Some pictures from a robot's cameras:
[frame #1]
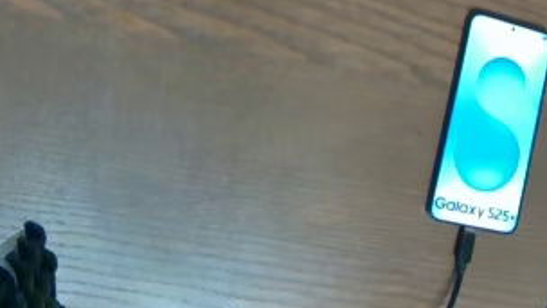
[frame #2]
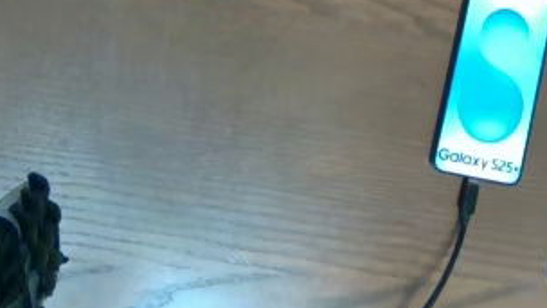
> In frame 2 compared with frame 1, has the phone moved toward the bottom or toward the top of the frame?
toward the top
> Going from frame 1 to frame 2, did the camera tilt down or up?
down
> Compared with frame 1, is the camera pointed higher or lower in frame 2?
lower
